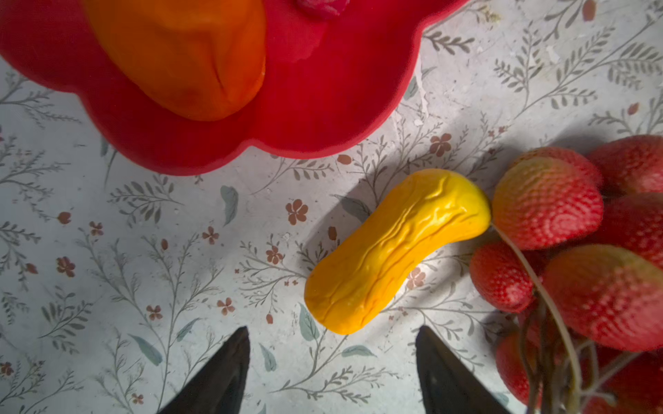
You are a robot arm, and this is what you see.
1. whats the distance gripper tips -> the fruit bowl seen at <339, 63>
(Unit: cm) A rough figure will do. Say it as you would aloud.
Thirteen centimetres.
